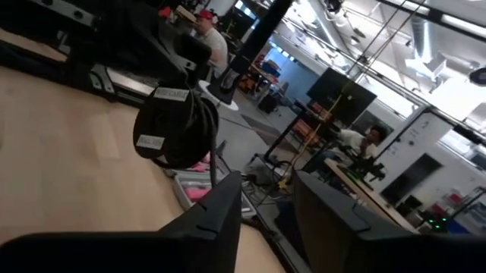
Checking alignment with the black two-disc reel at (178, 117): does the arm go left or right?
Left.
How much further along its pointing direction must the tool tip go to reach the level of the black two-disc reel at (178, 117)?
Around 8.1 centimetres.
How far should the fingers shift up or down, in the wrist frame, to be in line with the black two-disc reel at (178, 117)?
Up by 0.5 centimetres.
